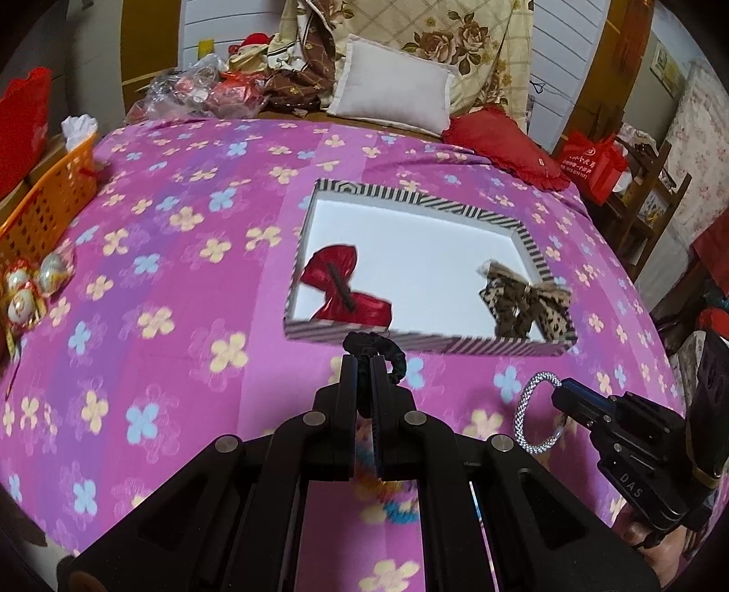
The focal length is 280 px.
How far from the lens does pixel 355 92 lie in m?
0.73

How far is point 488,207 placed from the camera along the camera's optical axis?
19.01 inches

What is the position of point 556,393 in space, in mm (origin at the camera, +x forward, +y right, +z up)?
(159, 138, -69)

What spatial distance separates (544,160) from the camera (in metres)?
0.65

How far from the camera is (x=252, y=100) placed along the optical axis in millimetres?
655

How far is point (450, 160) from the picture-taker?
22.11 inches

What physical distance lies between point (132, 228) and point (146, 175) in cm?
18.9

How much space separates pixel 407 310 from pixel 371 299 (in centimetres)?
4.3

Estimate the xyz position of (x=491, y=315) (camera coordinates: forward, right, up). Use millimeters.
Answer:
(310, 151, -23)

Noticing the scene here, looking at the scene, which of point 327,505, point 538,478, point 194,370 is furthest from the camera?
point 194,370

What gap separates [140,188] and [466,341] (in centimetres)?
53.7

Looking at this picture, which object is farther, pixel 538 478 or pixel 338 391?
pixel 338 391

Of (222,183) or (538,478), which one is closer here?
(538,478)

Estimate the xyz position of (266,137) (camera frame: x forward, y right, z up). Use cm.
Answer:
(50.7, -20.8, 33.8)

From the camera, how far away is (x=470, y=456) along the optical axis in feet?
0.22

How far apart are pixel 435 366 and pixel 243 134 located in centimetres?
59.3

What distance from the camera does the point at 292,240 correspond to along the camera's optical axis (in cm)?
32.4

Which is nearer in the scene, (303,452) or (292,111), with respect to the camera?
(303,452)

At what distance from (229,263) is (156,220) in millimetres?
138

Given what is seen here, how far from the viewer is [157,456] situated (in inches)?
5.98

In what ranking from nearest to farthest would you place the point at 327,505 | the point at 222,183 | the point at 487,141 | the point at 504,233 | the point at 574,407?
the point at 574,407 → the point at 327,505 → the point at 222,183 → the point at 504,233 → the point at 487,141

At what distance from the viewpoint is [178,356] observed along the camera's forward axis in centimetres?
21.0

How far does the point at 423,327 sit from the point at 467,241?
177mm
